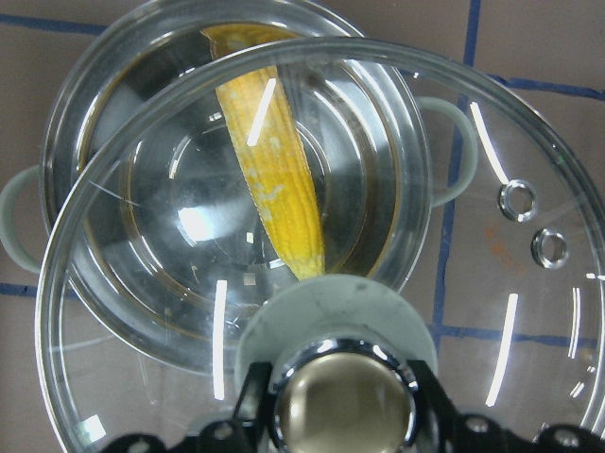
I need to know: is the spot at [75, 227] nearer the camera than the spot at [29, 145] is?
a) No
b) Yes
b)
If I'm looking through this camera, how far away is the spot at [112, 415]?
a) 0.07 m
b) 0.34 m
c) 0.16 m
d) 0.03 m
b)
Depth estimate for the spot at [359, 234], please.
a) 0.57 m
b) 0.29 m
b)
